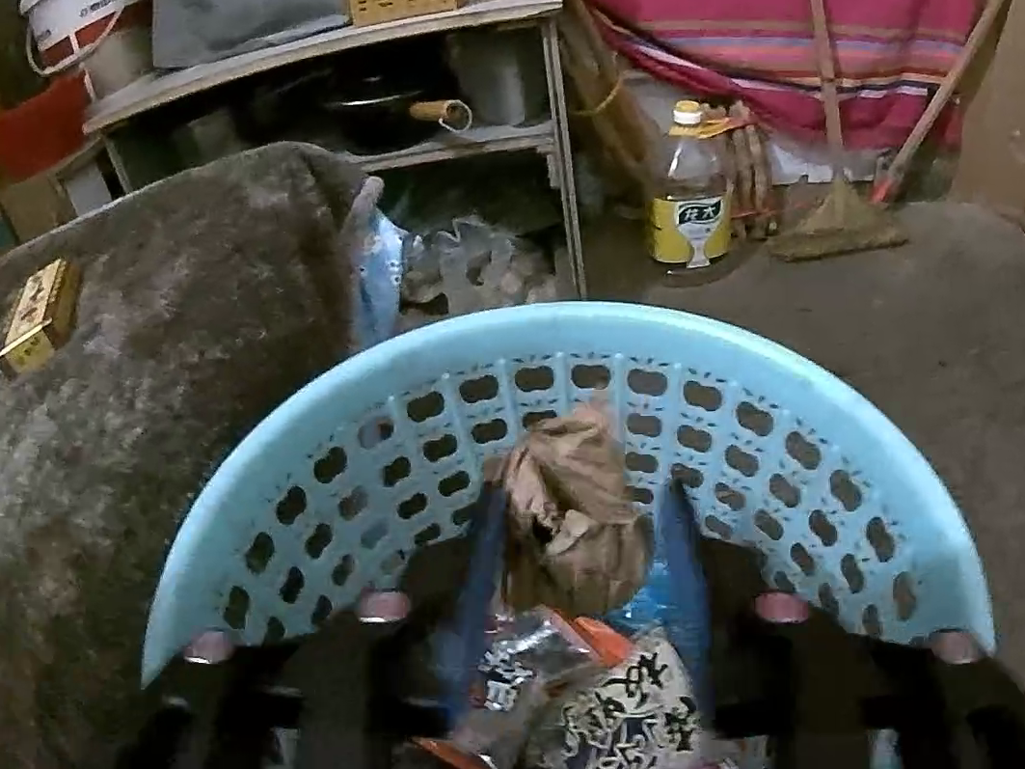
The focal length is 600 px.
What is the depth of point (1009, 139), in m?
1.123
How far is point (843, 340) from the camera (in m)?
0.960
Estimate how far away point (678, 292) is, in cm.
107.9
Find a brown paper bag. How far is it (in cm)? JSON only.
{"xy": [579, 549], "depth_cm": 11.9}
